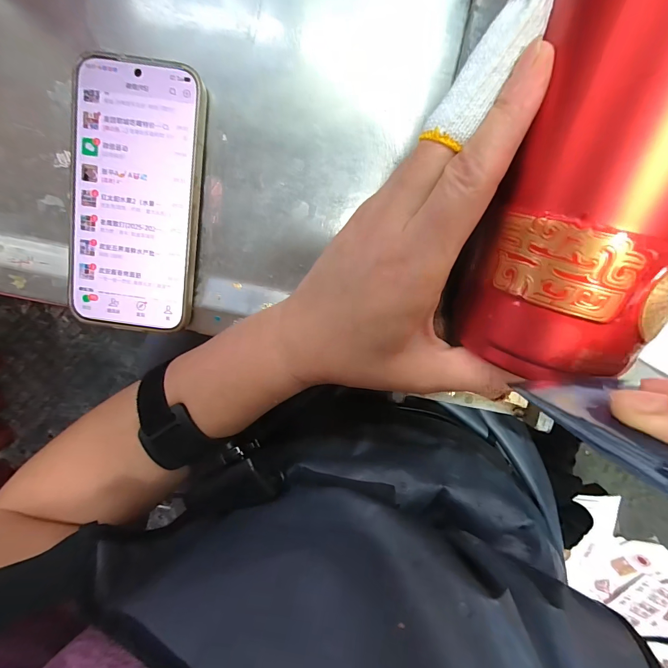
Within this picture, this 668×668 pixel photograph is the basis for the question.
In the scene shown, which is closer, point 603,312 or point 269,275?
point 603,312

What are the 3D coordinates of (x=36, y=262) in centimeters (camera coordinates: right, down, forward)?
(-20.0, -4.8, 23.0)

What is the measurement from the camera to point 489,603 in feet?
0.459

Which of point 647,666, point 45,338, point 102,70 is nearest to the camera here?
point 647,666

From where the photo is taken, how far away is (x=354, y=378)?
0.171m

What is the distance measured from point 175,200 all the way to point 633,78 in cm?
21.6

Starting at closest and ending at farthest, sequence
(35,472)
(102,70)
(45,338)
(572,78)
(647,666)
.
(572,78) < (647,666) < (102,70) < (35,472) < (45,338)

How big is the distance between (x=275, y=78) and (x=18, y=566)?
0.295 m

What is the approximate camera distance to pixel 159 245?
8.37 inches

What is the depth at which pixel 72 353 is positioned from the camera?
821 mm

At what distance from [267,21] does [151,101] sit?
3.28 inches

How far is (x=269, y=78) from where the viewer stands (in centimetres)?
20.7

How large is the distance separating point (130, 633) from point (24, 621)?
6.4 cm

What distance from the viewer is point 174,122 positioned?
0.663 feet

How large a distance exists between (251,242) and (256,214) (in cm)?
1.8

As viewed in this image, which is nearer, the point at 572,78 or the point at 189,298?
the point at 572,78

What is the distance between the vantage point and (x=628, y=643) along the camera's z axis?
15.7cm

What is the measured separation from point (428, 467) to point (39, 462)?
0.853 ft

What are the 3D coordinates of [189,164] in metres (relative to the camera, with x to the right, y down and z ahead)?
(-0.086, -0.101, 0.205)

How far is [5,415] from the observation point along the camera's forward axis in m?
0.837

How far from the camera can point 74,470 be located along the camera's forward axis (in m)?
0.214

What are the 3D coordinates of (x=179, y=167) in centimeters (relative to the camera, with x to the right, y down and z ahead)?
(-9.2, -9.9, 20.4)

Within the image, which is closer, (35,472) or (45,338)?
(35,472)
